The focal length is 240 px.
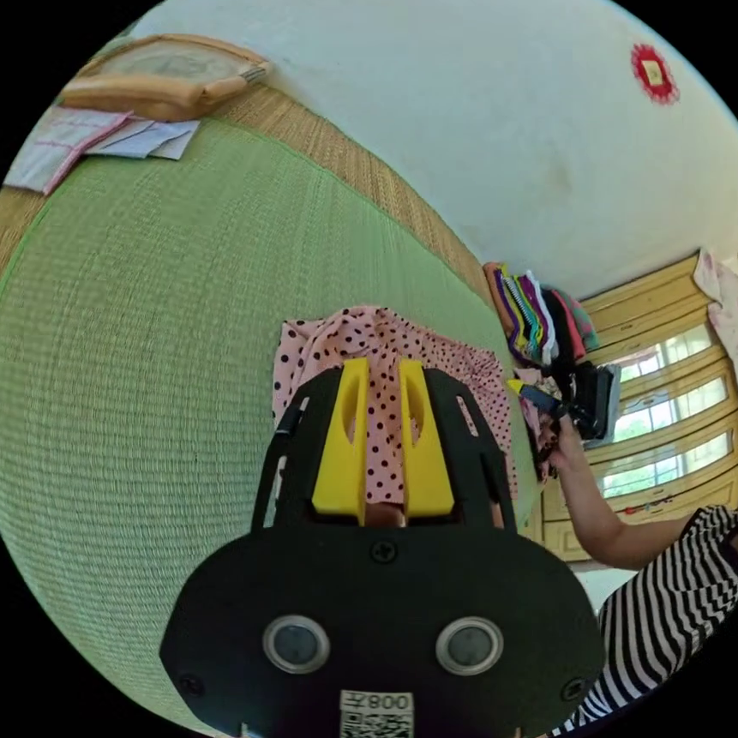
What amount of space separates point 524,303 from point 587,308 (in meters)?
1.24

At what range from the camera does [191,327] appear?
0.704ft

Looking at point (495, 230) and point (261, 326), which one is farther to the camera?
point (495, 230)

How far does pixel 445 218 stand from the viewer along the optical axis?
1002mm

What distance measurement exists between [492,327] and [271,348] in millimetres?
1042

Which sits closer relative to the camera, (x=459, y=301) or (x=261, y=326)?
(x=261, y=326)

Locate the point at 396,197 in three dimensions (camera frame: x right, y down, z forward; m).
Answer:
(0.083, -0.569, 0.686)

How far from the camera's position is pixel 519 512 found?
671 mm

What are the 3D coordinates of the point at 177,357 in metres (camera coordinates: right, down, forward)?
(-0.191, -0.012, 0.198)

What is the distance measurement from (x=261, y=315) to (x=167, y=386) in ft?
0.45

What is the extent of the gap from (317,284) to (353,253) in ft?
0.45

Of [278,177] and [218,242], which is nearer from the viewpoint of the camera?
[218,242]

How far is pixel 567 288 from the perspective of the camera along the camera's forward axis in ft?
5.02

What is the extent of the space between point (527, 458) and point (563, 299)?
50.68 inches

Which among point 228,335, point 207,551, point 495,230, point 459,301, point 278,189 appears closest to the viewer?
point 207,551

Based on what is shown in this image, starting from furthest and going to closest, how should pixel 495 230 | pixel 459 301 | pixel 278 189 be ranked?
pixel 495 230 → pixel 459 301 → pixel 278 189

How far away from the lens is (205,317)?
228mm

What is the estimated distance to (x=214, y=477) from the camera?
19.2 centimetres

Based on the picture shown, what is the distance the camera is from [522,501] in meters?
0.71

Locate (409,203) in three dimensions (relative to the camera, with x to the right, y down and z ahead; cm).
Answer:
(13.7, -59.6, 74.8)

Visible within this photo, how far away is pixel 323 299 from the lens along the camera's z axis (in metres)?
0.36

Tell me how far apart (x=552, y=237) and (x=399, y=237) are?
1166mm

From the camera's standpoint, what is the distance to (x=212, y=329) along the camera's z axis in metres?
0.23
